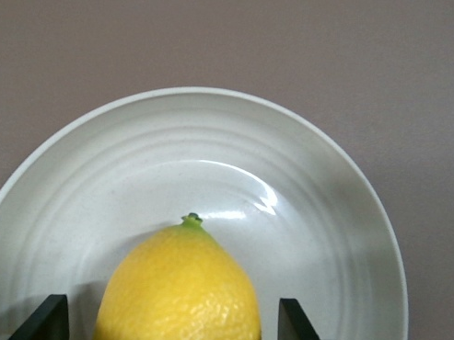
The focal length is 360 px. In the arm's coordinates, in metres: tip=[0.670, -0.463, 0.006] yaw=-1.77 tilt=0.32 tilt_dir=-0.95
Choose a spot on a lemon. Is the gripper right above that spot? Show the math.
Lemon: at (178, 330)
Going straight down, the gripper lands at: (173, 315)
Gap right in the image ≈ -0.006 m
Gap up in the image ≈ 0.007 m, after correcting for the viewing angle (in raw pixels, the point is below the landing spot)
Image right, in the arm's axes = (cos(yaw), sin(yaw)) = (cos(-1.77), sin(-1.77)) = (-0.198, -0.980)
Image up, in the arm's axes = (-sin(yaw), cos(yaw)) = (0.980, -0.198)
Move = gap right * image right + gap up * image up = -0.006 * (-0.198, -0.980) + 0.007 * (0.980, -0.198) = (0.008, 0.004) m
New position = tip + move = (0.670, -0.463) + (0.008, 0.004) = (0.678, -0.459) m
Length of the move = sqrt(0.008^2 + 0.004^2) = 0.009 m
Lined up (within 0.02 m)? 0.009 < 0.02, so yes
